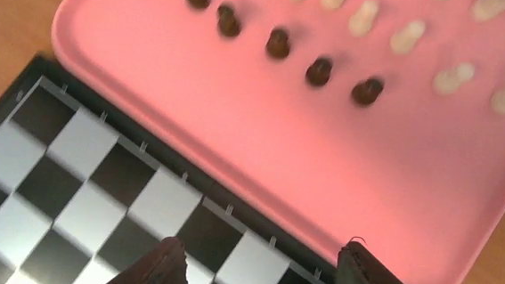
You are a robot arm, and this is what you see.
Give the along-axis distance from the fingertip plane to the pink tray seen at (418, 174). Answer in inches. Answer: About 4.8 in
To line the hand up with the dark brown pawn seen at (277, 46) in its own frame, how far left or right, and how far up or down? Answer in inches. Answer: 0.2 in right, 1.1 in up
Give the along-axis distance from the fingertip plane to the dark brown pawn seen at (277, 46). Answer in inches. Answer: About 5.8 in
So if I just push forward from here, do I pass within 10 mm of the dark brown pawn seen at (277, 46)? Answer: No
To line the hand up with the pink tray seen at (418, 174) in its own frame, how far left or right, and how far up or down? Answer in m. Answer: 0.098 m right, 0.048 m down
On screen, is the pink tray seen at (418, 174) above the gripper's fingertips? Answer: Yes
